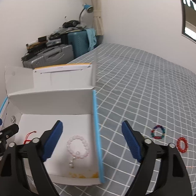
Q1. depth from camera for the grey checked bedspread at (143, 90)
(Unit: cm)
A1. 46.9

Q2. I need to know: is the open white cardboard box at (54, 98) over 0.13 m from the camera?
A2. yes

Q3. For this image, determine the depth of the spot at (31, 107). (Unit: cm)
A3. 28.4

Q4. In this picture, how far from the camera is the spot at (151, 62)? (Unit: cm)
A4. 73.1

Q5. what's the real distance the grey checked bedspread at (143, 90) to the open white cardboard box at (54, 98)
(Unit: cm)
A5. 43.9

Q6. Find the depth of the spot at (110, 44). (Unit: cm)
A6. 97.9

